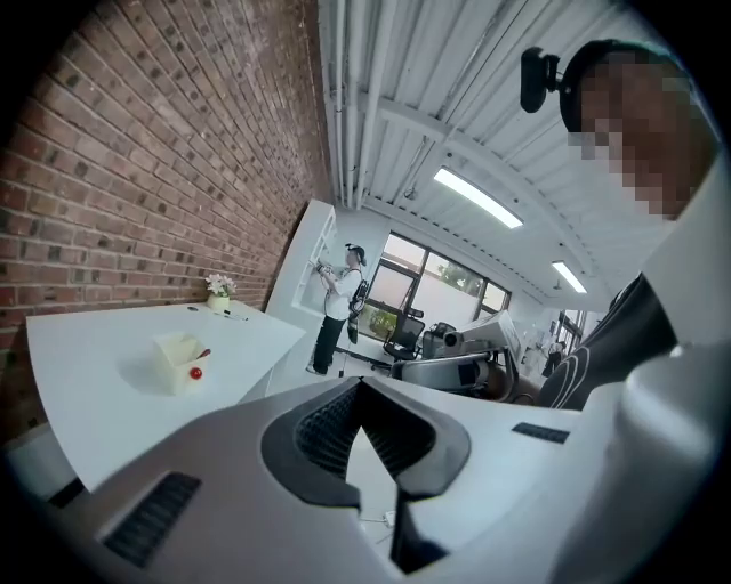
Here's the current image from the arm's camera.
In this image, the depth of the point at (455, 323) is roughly 3.5 metres.
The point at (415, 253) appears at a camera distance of 3.4 metres.
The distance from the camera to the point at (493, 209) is 1.5 metres.
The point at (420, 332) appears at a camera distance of 2.9 metres.
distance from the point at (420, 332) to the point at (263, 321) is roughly 2.6 metres
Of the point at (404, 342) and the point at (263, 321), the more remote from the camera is the point at (404, 342).
